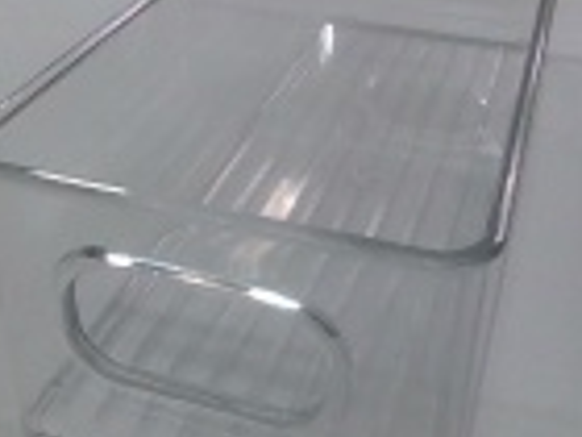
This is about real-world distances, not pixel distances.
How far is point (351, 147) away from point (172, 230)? 0.16 metres.
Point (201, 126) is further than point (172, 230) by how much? 0.12 metres.
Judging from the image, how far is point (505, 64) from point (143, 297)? 0.23 metres.
